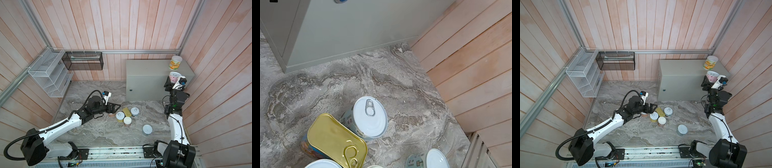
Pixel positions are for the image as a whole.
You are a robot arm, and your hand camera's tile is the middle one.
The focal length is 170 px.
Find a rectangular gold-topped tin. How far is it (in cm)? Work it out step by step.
Location: (336, 140)
Opposite edges: (311, 125), (364, 159)
Span in the image = √((364 - 311)² + (159 - 125)²) = 63 px
Actual span ≈ 10.1 cm
Distance = focal length · actual span / span in the image = 170 · 10.1 / 63 = 27.3 cm
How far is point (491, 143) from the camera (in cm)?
63.7
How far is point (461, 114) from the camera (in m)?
0.677
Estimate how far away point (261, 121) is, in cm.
26.4
